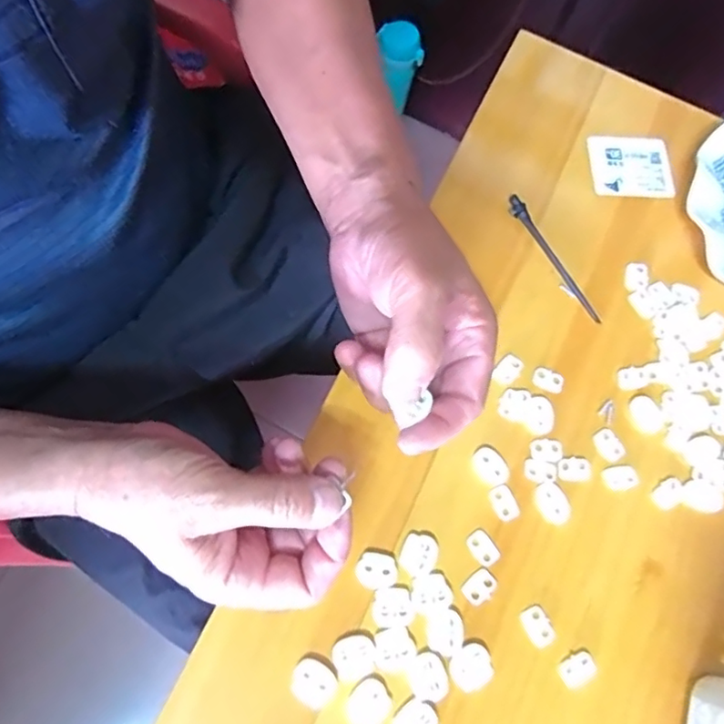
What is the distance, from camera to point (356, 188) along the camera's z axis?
30.4 centimetres

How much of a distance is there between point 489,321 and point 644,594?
19.4 centimetres

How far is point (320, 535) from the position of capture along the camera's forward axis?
0.926ft

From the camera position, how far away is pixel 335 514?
10.83 inches

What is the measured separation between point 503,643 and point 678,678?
0.102m

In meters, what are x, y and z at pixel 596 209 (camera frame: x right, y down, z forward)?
(0.168, -0.110, 0.428)

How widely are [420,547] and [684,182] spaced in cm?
32.8

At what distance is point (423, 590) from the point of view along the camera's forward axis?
334 millimetres

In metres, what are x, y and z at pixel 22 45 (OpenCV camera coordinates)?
(-0.140, -0.130, 0.223)

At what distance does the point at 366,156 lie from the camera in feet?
1.001

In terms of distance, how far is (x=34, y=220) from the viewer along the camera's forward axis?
287 mm

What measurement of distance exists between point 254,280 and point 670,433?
29.5 cm

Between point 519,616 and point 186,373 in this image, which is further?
point 186,373

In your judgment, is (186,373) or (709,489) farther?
(186,373)

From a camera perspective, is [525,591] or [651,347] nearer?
[525,591]

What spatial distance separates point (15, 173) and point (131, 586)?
28.5 centimetres

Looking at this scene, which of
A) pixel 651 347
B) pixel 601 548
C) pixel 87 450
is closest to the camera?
pixel 87 450

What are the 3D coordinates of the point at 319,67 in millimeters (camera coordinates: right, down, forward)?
(-25, -167, 322)

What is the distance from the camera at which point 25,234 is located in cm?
28.7

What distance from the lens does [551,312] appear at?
1.312 ft

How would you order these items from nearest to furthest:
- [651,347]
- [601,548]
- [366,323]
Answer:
[366,323] < [601,548] < [651,347]

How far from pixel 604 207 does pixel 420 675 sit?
33.4 centimetres

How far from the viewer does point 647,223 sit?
17.02 inches
